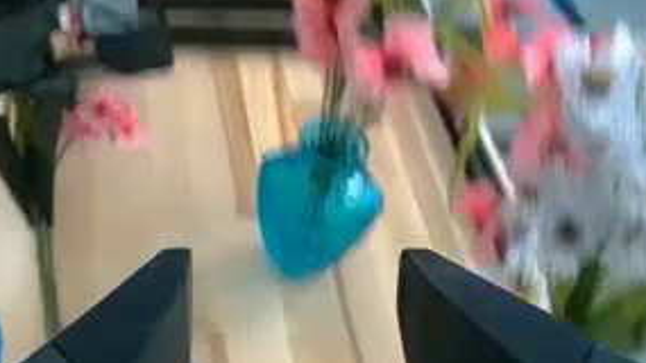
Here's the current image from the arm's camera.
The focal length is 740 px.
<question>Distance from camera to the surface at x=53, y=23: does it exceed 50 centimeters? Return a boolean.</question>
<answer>false</answer>
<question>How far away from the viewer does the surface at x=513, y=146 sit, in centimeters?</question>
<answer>26.8 centimeters</answer>
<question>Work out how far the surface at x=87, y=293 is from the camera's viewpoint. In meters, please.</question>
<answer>0.509 meters</answer>
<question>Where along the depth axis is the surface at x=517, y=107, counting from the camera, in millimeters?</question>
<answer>249 millimeters</answer>
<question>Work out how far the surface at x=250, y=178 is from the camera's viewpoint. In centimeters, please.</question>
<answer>61.1 centimeters</answer>
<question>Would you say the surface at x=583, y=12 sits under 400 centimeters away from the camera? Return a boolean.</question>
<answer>true</answer>
